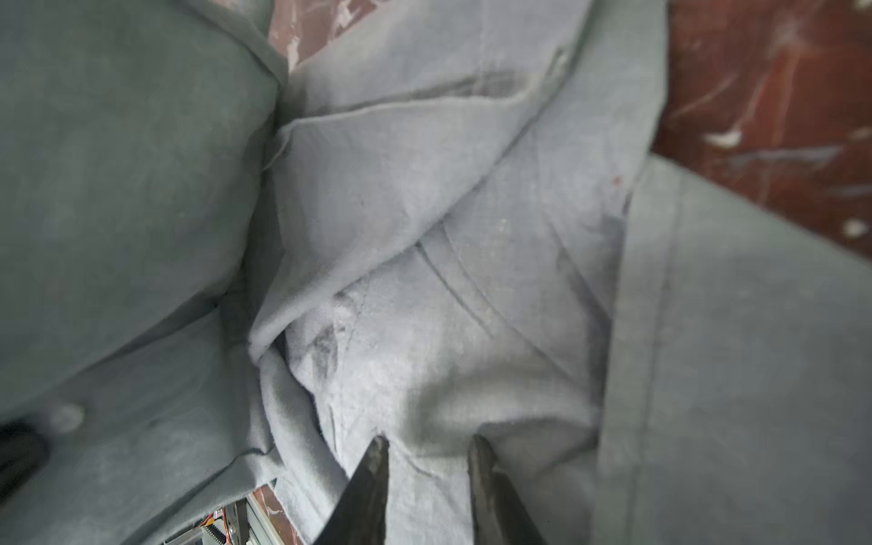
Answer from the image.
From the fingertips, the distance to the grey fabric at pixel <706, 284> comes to 8.1 centimetres.
